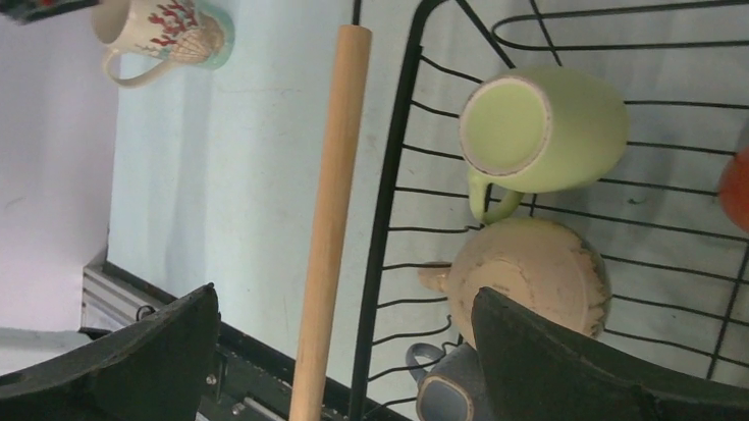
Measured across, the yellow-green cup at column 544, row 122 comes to 8cm.
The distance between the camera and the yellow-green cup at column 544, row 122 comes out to 23cm.
